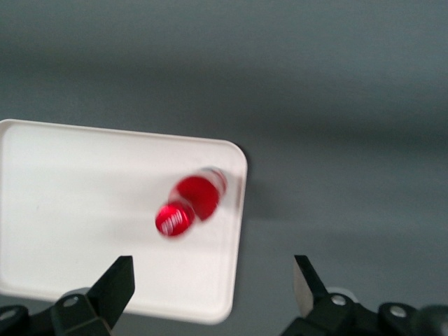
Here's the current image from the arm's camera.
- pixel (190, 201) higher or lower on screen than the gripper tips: higher
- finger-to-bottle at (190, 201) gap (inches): 4.0
